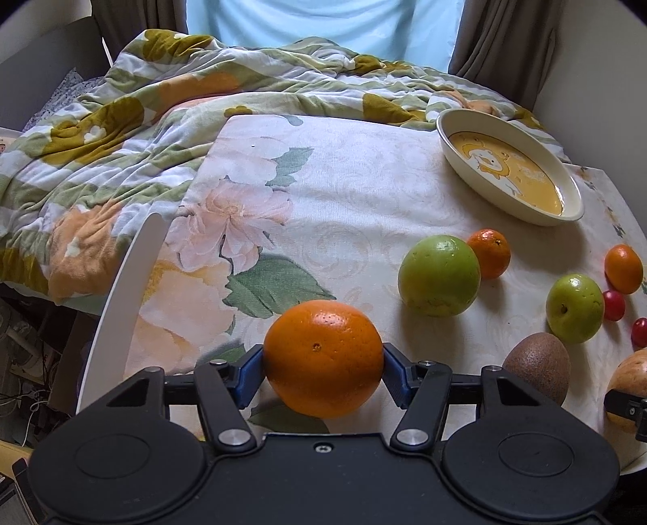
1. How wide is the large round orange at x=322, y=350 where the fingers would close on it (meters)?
Approx. 0.052 m
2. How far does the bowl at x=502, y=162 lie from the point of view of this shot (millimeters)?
Approx. 294 mm
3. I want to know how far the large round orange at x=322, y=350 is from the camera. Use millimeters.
Approx. 117 mm
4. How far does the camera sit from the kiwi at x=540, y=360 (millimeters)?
Approx. 135 mm
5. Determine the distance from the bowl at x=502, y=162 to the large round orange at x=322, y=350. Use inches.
Approx. 12.8 in
